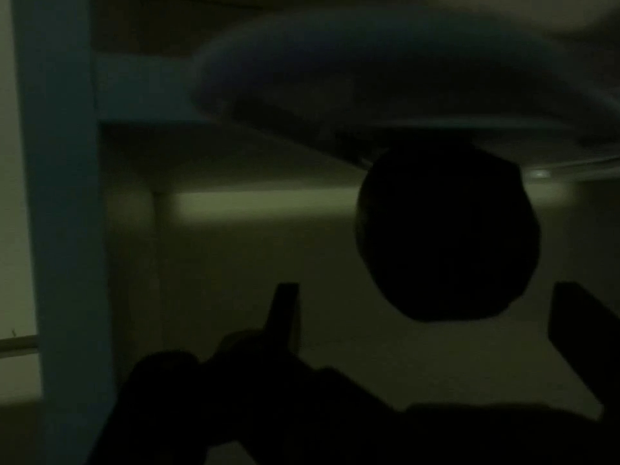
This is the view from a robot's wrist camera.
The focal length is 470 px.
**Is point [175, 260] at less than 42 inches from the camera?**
Yes

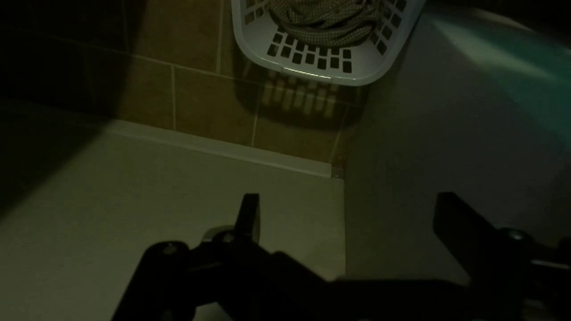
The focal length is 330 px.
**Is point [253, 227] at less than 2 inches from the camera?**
No

